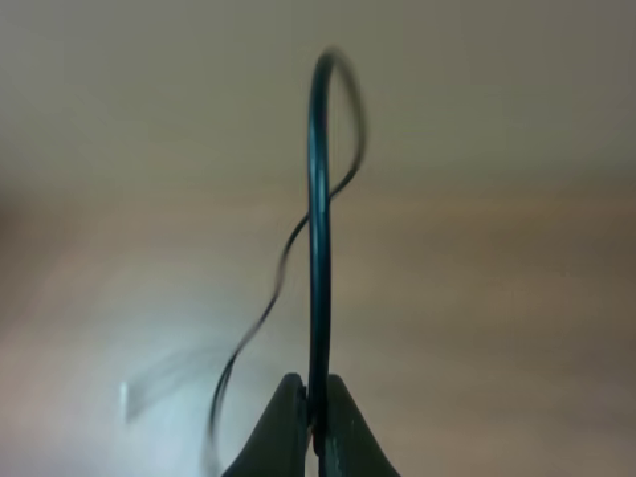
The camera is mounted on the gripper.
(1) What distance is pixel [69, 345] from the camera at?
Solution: 55.2 cm
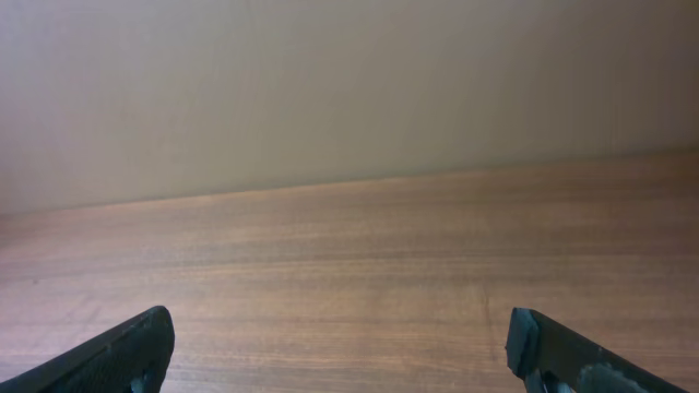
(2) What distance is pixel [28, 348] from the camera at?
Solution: 38.0 cm
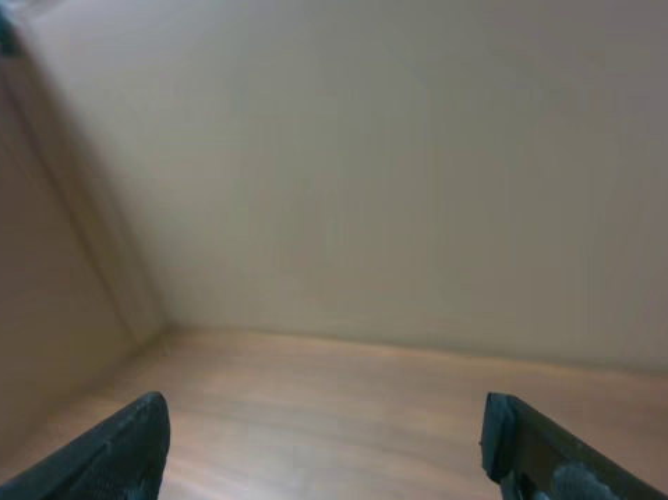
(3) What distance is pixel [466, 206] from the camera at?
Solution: 65.9 cm
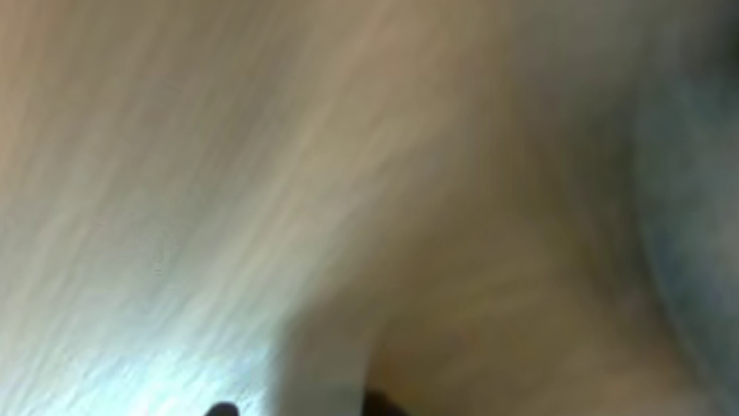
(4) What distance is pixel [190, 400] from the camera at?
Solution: 10.2 cm
